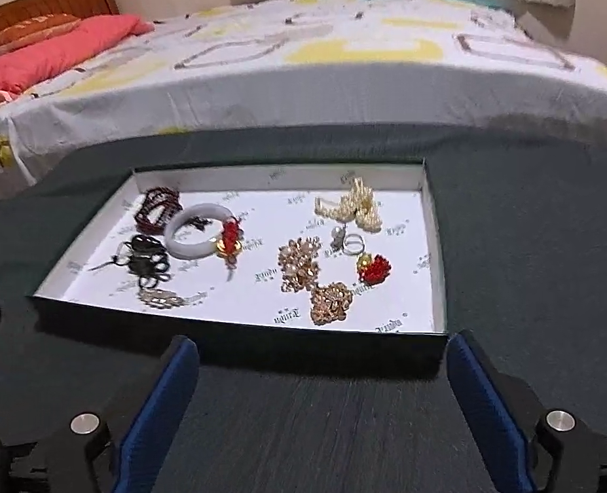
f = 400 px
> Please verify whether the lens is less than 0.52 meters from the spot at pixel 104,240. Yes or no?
yes
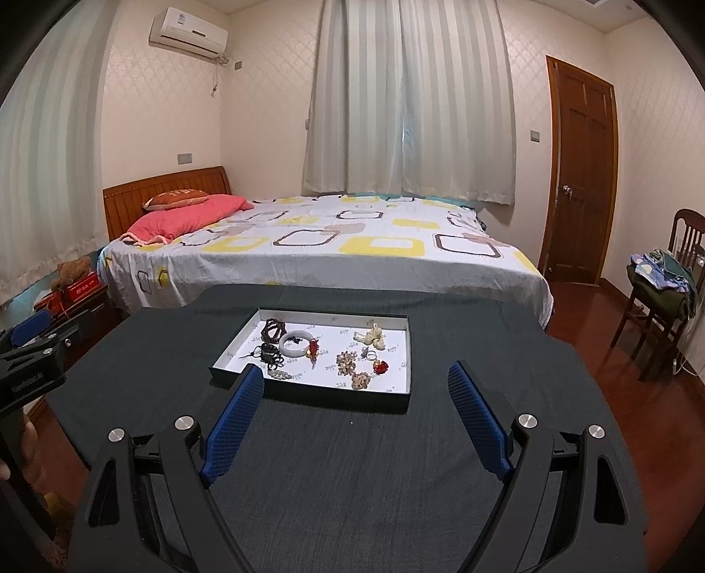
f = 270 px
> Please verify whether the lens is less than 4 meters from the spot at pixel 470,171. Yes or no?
yes
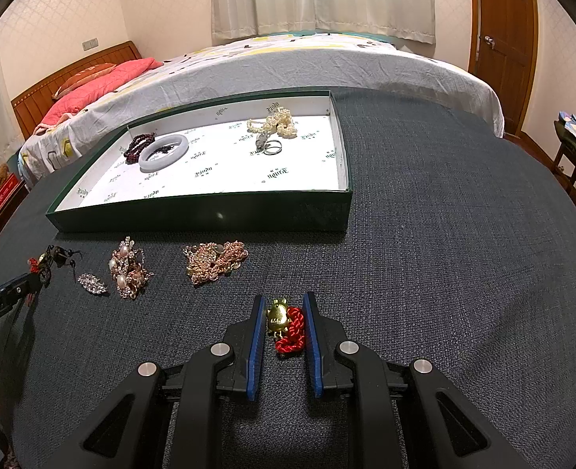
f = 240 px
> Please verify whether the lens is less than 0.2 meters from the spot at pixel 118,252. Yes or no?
yes
